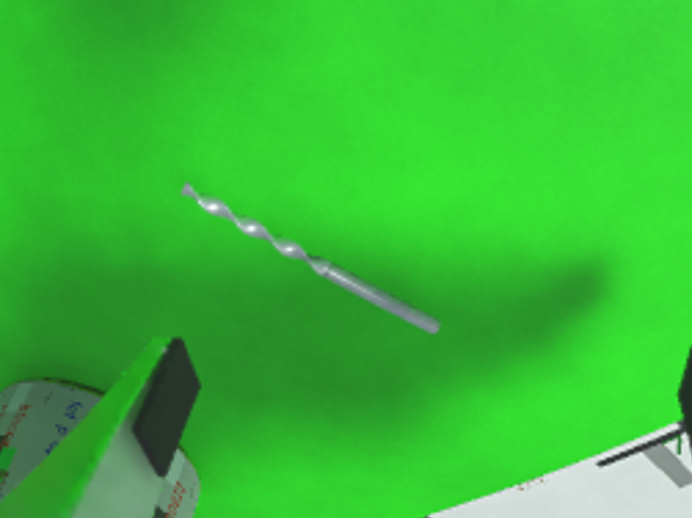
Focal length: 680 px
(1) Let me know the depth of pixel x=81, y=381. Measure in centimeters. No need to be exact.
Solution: 19 cm
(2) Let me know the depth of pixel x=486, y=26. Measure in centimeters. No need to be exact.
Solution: 11 cm
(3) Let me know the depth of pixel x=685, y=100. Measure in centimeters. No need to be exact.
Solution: 11 cm
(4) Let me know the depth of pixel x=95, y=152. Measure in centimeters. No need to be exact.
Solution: 14 cm
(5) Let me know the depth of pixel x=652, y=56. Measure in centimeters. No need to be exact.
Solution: 10 cm
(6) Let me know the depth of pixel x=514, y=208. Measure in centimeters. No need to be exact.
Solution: 13 cm
